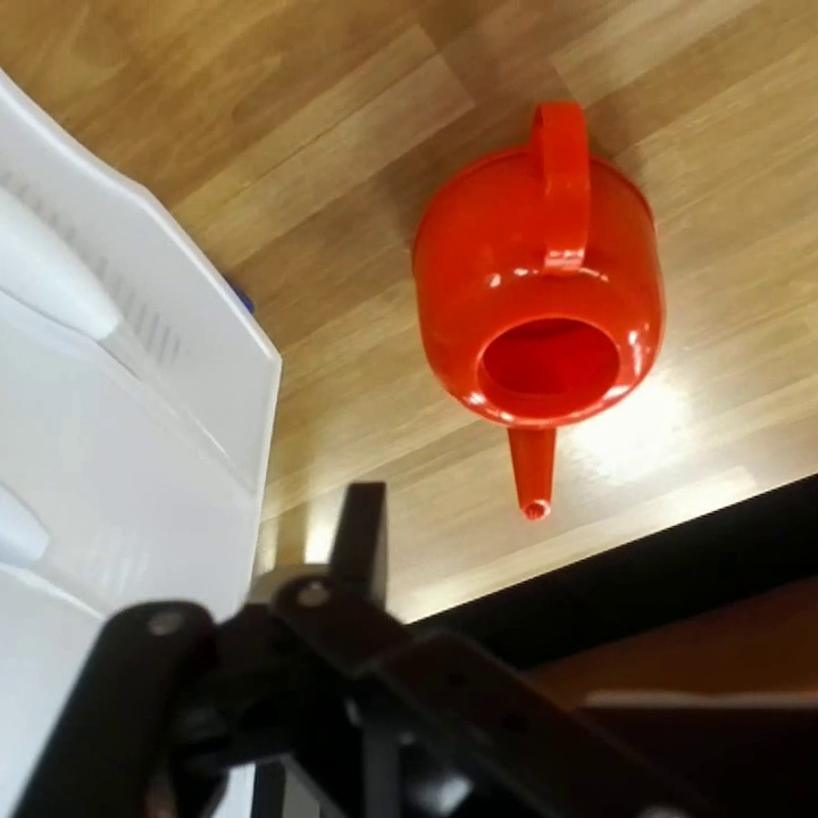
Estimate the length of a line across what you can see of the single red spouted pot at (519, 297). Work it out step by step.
True span ≈ 10.9 cm
Edges: (436, 377), (656, 239)
Span in the image = √((656 − 436)² + (377 − 239)²) = 260 px
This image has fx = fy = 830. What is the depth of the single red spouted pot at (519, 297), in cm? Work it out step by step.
Depth = focal length × true span / span in the image = 830 × 10.9 / 260 = 34.8 cm
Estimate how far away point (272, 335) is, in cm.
45.6
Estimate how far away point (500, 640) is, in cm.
255.6
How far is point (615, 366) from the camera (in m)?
0.352
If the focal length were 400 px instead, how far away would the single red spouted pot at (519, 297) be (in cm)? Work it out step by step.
Depth = focal length × true span / span in the image = 400 × 10.9 / 260 = 16.8 cm
